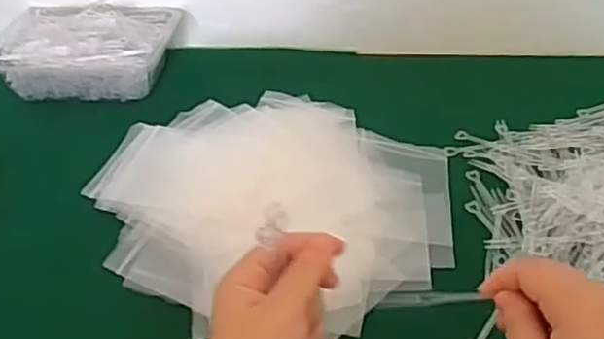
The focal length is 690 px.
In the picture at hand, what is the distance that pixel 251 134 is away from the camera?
601mm

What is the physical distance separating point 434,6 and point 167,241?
38.2 centimetres

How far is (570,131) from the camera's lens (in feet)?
2.015

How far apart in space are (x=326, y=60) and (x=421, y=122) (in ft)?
0.497

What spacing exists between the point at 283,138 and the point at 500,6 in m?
0.292

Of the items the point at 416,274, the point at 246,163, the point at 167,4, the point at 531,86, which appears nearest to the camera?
the point at 416,274

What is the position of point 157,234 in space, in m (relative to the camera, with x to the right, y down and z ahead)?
(-0.109, 0.049, 0.548)

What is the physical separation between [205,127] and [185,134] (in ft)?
0.062

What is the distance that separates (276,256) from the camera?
400 mm

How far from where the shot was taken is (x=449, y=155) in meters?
0.617

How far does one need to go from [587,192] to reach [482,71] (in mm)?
225

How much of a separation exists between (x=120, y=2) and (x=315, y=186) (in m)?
0.359

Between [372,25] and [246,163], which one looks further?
[372,25]

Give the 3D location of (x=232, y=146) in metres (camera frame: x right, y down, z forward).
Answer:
(-0.057, -0.020, 0.590)

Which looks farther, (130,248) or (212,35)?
(212,35)

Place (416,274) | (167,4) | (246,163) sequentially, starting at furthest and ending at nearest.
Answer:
1. (167,4)
2. (246,163)
3. (416,274)

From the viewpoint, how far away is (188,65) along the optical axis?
2.438 feet

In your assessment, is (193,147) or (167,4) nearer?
(193,147)

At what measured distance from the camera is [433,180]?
0.592 meters

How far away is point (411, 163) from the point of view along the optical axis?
1.994ft

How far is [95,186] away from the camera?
59.5cm

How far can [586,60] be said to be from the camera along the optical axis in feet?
2.347

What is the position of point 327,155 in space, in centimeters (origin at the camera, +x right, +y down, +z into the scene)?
(2.2, -1.2, 58.5)
